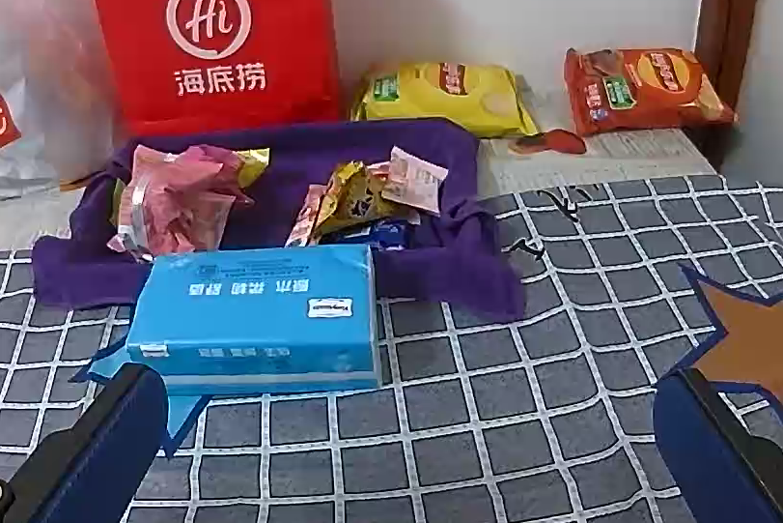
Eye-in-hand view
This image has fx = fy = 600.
Operator: Turned upside down by a half turn, would the image show the blue tissue pack in its left half?
Robot: no
Operator: Ignoring the half of the frame that the blue tissue pack is in, which half remains to look at, right or left?
Robot: right
